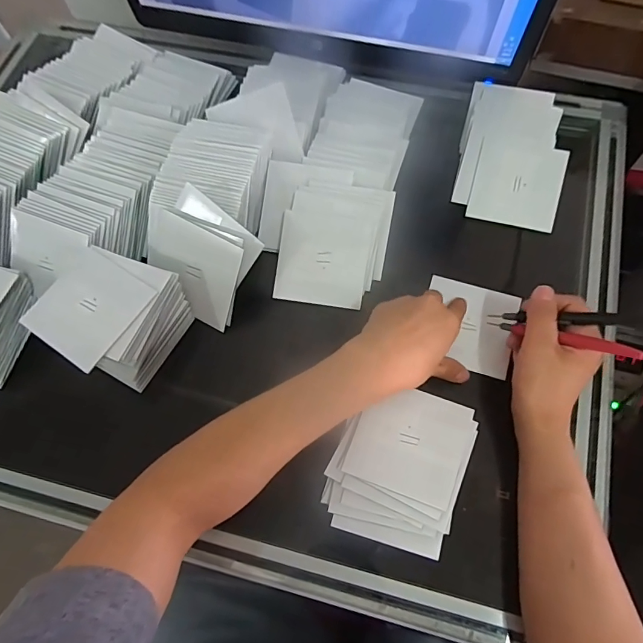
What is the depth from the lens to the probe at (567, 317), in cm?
36.1
